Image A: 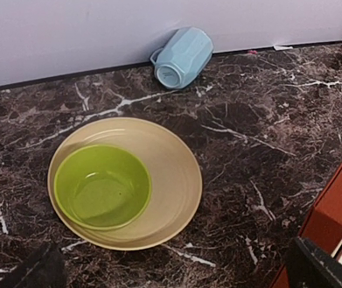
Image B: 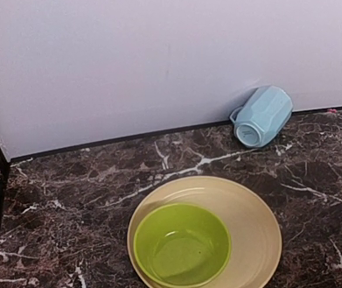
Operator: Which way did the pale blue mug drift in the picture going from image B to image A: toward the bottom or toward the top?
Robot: toward the top
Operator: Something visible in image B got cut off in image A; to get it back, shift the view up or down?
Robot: up
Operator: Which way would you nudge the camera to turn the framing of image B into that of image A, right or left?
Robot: right
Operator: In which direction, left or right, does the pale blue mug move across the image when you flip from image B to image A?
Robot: left
